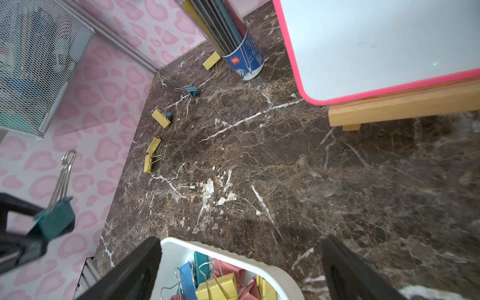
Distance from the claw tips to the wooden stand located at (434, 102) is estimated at 188 mm.
